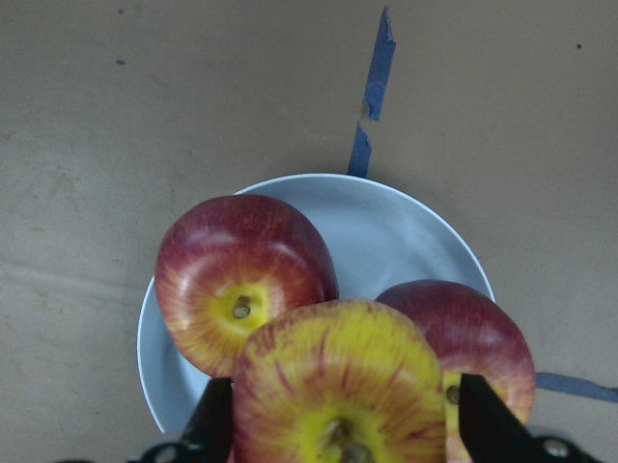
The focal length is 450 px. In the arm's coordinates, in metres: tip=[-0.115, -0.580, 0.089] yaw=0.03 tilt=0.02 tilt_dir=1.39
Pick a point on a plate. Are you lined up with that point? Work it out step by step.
Plate: pixel (386, 227)
Spot straight below the gripper: (344, 393)
Error right in the picture ≈ 0.028 m
Error up in the picture ≈ 0.053 m
Picture right, in the arm's axes = (cos(yaw), sin(yaw)) = (cos(0.03), sin(0.03)) = (1.000, 0.030)
Picture up, in the arm's axes = (-sin(yaw), cos(yaw)) = (-0.030, 1.000)
Move = error right × picture right + error up × picture up = 0.028 × (1.000, 0.030) + 0.053 × (-0.030, 1.000) = (0.026, 0.054) m
Target = tip + move = (-0.115, -0.580) + (0.026, 0.054) = (-0.089, -0.526) m
Distance to move = √(0.026² + 0.054²) = 0.060 m
Lined up (within 0.02 m)? 0.060 ≥ 0.02, so no
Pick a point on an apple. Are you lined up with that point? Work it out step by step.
Apple: pixel (338, 372)
Spot straight below the gripper: (344, 393)
Error right in the picture ≈ -0.004 m
Error up in the picture ≈ 0.024 m
Picture right, in the arm's axes = (cos(yaw), sin(yaw)) = (cos(0.03), sin(0.03)) = (1.000, 0.030)
Picture up, in the arm's axes = (-sin(yaw), cos(yaw)) = (-0.030, 1.000)
Move = error right × picture right + error up × picture up = -0.004 × (1.000, 0.030) + 0.024 × (-0.030, 1.000) = (-0.005, 0.024) m
Target = tip + move = (-0.115, -0.580) + (-0.005, 0.024) = (-0.120, -0.556) m
Distance to move = √((-0.005)² + 0.024²) = 0.025 m
Lined up (within 0.02 m)? 0.025 ≥ 0.02, so no
